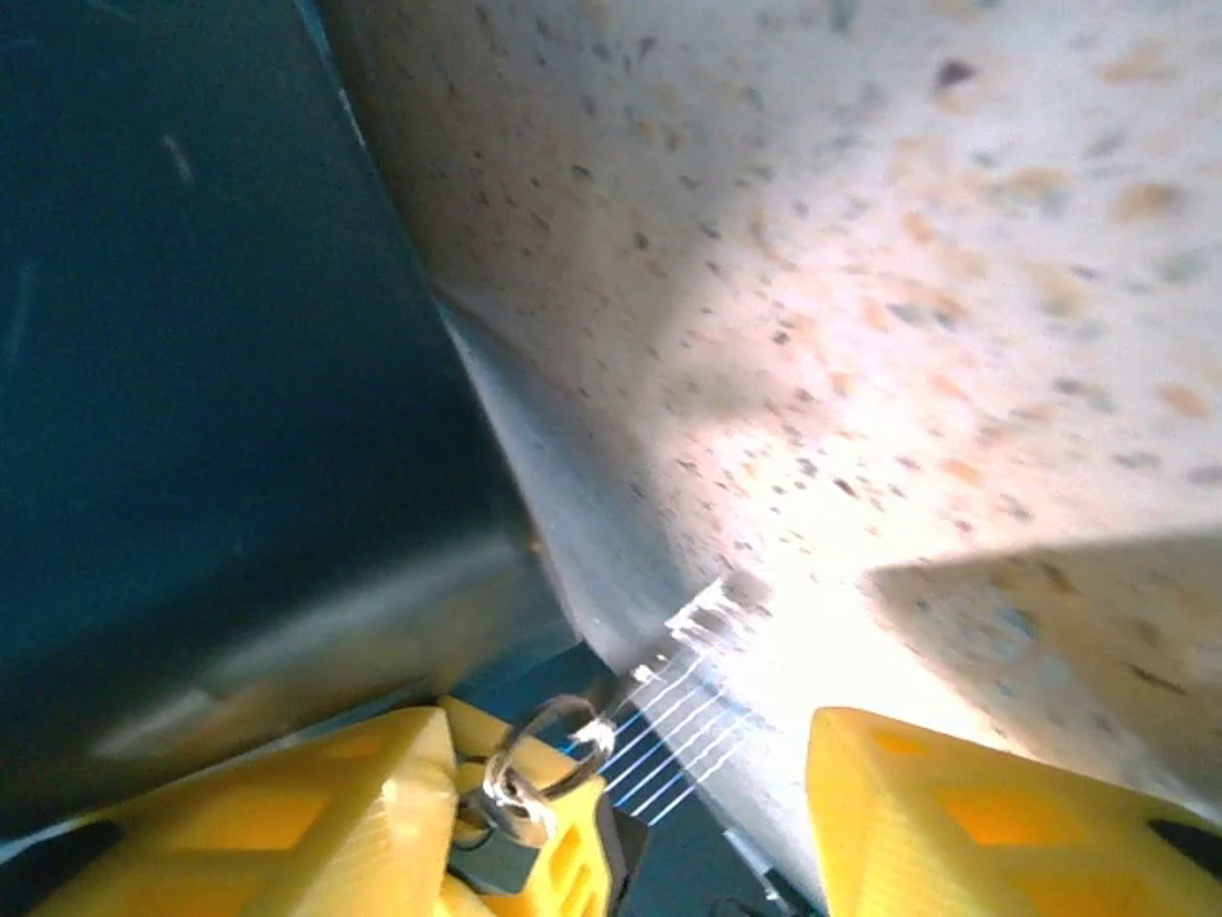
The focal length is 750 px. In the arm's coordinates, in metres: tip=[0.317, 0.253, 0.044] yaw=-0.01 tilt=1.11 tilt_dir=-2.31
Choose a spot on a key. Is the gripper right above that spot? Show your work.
Key: pixel (499, 849)
Spot straight below the gripper: (830, 576)
Gap right in the image ≈ 0.000 m
Gap up in the image ≈ -0.011 m
Image right, in the arm's axes = (cos(yaw), sin(yaw)) = (cos(-0.01), sin(-0.01)) = (1.000, -0.010)
Image up, in the arm's axes = (-sin(yaw), cos(yaw)) = (0.010, 1.000)
Move = gap right × image right + gap up × image up = 0.000 × (1.000, -0.010) + (-0.011) × (0.010, 1.000) = (0.000, -0.011) m
New position = tip + move = (0.317, 0.253) + (0.000, -0.011) = (0.317, 0.242) m
Length of the move = √(0.000² + (-0.011)²) = 0.011 m
Lined up (within 0.02 m)? 0.011 < 0.02, so yes
